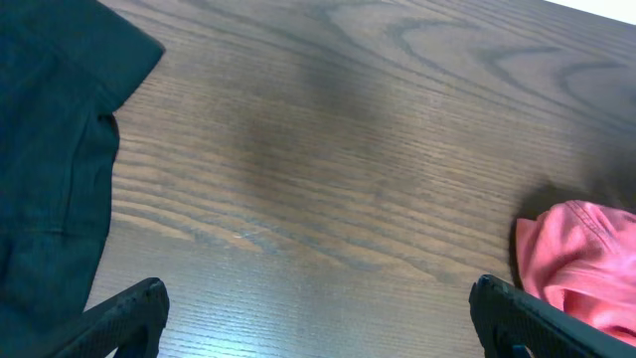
Q1. my fingertips and the black garment @ [78, 58]: how far apart?
A1. The black garment @ [78, 58] is located 13.0in from the end effector's fingertips.

